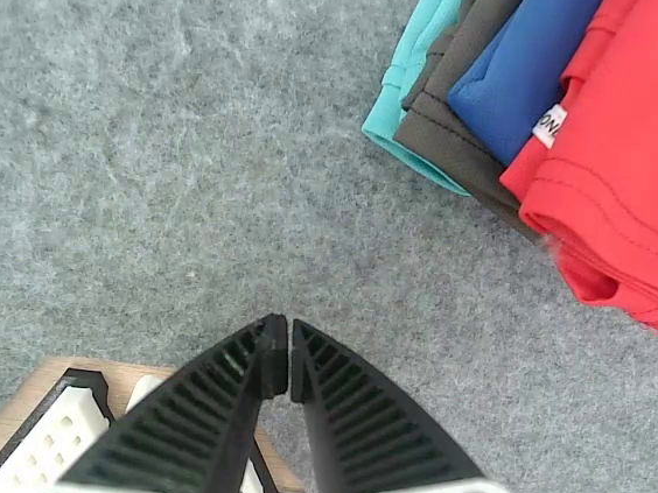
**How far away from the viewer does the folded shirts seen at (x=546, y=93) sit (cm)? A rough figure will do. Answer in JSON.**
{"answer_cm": 16}

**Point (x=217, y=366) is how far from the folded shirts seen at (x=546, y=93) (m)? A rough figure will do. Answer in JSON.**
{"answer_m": 0.12}

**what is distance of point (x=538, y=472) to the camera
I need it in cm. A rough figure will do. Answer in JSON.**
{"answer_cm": 26}

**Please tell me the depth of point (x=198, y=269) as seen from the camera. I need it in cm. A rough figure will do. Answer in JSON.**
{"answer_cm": 21}

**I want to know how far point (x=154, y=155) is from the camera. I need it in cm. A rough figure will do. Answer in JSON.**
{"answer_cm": 20}

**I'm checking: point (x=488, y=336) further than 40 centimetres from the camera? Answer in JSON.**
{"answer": false}

